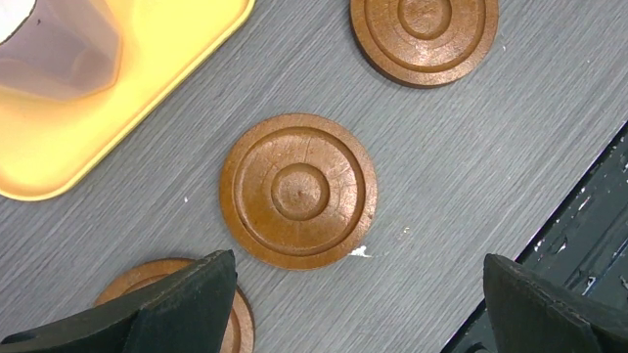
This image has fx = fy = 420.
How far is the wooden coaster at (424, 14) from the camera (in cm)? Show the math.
Real size ≈ 10.5 cm
Opposite edges: (354, 29), (496, 29)
Size in pixels = 496 - 354 = 142 px
Depth = focal length * real size / size in pixels = 420 * 10.5 / 142 = 31.1 cm
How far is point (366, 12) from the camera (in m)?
0.297
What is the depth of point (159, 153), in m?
0.289
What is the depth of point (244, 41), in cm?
29.5
